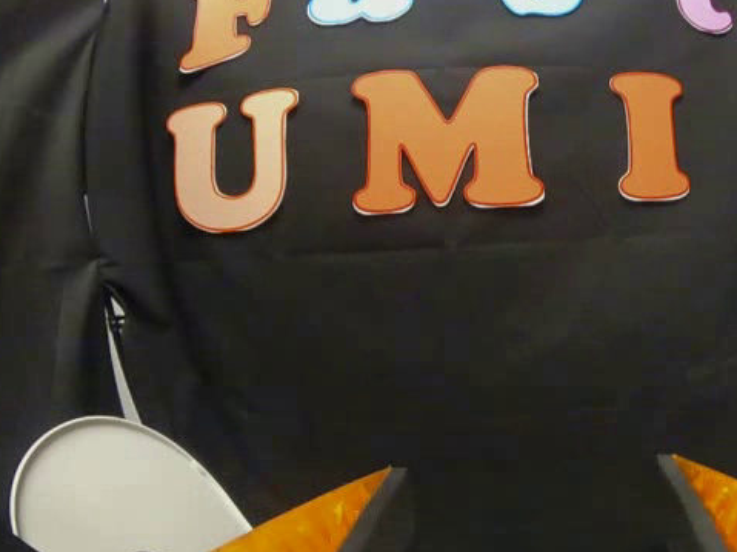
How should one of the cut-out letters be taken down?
Peel it off slowly by its edges to avoid tearing.
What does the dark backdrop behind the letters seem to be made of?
It seems to be made of black cloth or a similar thin, flexible sheet.
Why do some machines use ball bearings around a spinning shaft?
Ball bearings reduce friction so the shaft can turn smoothly with less wear.
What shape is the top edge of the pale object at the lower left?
Rounded, like a curved arc.
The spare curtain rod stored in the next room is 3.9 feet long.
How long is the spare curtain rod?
3.9 feet
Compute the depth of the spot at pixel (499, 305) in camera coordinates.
975 mm.
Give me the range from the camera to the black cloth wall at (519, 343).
979 mm.
